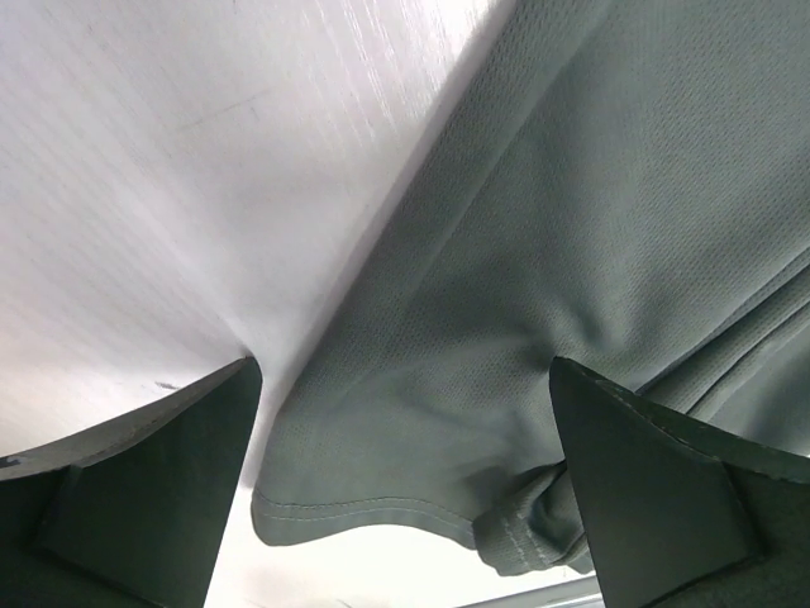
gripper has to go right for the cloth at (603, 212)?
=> Yep.
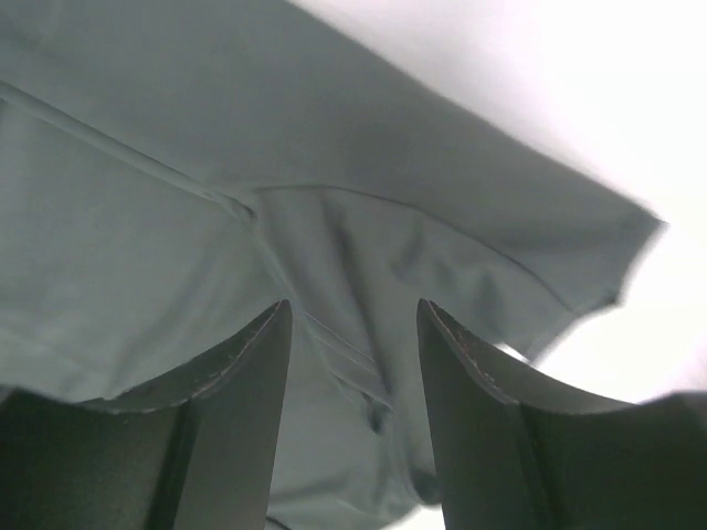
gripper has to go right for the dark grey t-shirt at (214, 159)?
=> Nope.
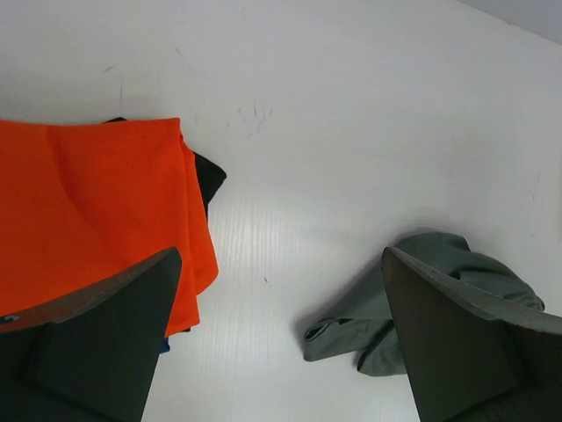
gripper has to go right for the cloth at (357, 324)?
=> Yep.
